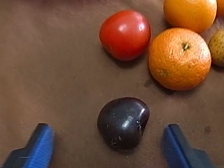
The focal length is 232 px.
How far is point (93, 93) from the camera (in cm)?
14.4
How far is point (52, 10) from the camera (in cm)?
17.5
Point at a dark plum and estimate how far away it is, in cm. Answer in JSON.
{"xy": [124, 122], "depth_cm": 11.5}
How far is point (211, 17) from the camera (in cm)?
14.1
